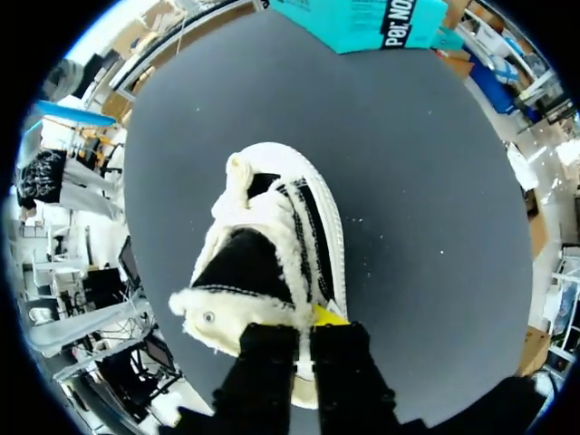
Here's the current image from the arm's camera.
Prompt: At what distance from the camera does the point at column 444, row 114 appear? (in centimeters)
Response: The depth is 17.8 cm.

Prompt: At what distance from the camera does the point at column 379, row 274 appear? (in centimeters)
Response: The depth is 19.0 cm.

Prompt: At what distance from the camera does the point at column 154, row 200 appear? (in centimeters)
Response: The depth is 23.5 cm.

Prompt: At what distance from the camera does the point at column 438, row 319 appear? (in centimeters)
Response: The depth is 17.8 cm.

